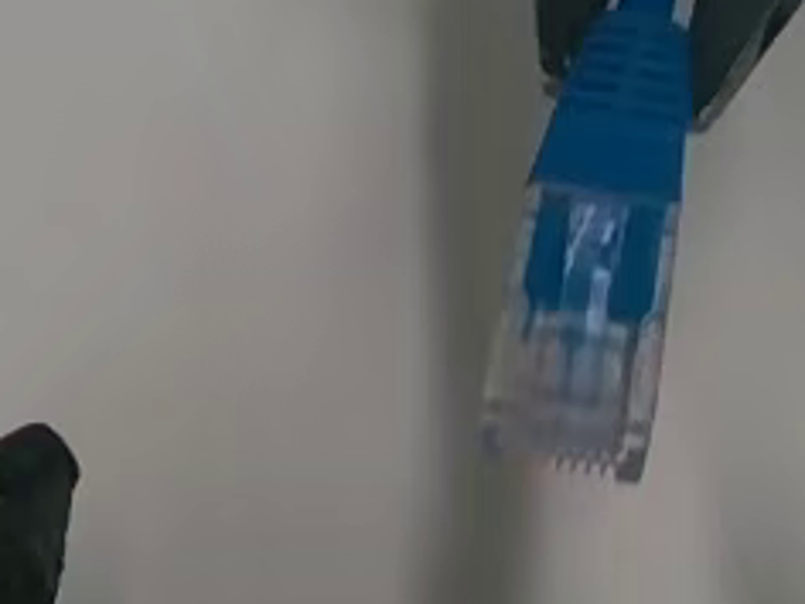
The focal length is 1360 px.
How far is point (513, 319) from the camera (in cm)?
9.7
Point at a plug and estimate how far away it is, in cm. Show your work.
Pixel: (581, 302)
Edge pixels: (524, 220), (674, 253)
Apparent size = √((674 − 524)² + (253 − 220)²) = 154 px
Real size ≈ 1.1 cm
Depth = focal length × real size ÷ apparent size = 1360 × 1.1 ÷ 154 = 9.7 cm
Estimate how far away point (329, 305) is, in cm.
17.2
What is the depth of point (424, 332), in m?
0.168
